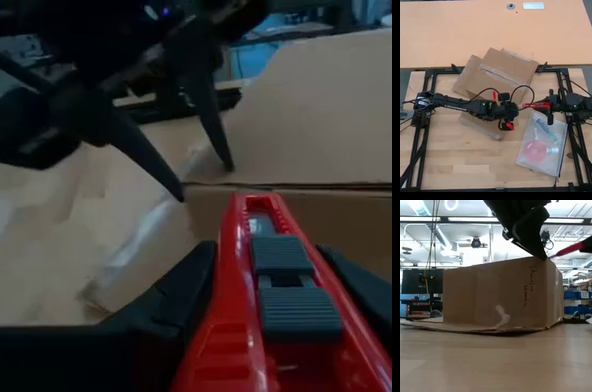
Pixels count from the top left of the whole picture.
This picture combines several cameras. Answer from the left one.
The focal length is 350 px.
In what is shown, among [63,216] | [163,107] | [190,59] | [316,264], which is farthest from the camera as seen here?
[163,107]

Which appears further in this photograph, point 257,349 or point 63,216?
point 63,216

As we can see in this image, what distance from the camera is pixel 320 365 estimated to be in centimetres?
6.2

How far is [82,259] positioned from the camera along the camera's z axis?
0.41 metres

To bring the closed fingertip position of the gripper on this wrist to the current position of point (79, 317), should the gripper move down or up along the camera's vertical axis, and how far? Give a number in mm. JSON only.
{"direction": "down", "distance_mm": 93}

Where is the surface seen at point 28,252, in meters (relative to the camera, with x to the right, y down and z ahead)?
(-0.194, 0.067, 0.431)

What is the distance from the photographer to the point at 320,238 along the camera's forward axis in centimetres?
19.0

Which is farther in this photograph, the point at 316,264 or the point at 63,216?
the point at 63,216

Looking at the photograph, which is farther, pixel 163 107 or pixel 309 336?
pixel 163 107

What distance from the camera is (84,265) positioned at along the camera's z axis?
396mm

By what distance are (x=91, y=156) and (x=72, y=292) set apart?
1.037 ft

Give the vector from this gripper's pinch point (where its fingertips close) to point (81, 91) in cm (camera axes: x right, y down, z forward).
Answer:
(-8.5, -7.7, 9.7)

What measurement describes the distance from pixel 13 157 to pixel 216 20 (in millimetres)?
141

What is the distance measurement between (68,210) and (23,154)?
0.29 metres

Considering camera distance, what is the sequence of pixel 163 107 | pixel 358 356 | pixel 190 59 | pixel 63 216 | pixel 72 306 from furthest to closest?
pixel 163 107
pixel 63 216
pixel 72 306
pixel 190 59
pixel 358 356

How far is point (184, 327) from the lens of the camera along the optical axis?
6.1 centimetres

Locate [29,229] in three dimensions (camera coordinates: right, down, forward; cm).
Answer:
(-21.1, 4.3, 47.2)

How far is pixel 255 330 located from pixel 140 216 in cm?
40.3

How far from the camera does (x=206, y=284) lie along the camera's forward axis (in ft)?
0.25

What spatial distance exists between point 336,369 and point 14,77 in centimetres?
73.1

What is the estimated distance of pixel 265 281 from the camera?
7.4 centimetres

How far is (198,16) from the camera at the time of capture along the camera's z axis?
19.5cm

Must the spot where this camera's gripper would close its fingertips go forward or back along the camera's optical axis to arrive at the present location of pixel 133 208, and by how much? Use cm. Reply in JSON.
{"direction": "forward", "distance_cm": 36.8}

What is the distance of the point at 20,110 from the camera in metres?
0.20

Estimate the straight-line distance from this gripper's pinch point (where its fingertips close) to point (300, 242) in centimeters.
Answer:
2.2

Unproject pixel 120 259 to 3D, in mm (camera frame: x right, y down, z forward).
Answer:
(-81, 69, 392)

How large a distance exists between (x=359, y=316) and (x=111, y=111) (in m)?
0.18
